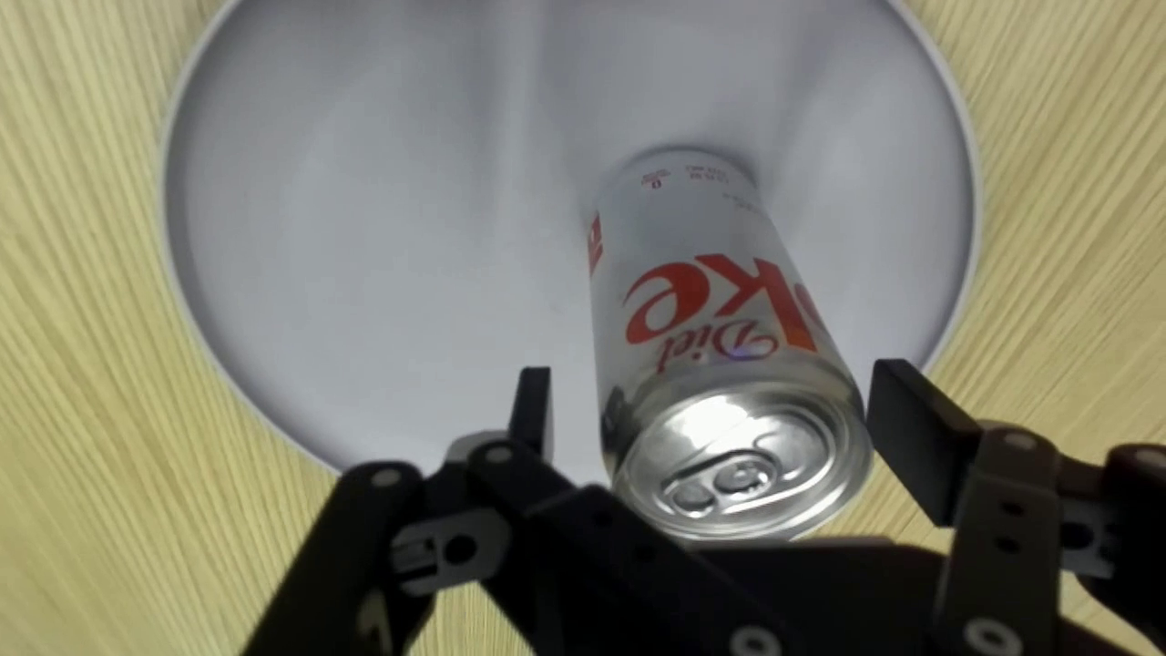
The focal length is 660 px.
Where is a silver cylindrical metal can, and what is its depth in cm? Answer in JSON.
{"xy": [731, 426], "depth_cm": 13.1}
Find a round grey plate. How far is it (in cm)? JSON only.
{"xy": [403, 130], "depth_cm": 20.0}
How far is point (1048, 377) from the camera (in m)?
0.269
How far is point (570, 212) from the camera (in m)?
0.219
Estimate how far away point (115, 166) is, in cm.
21.2
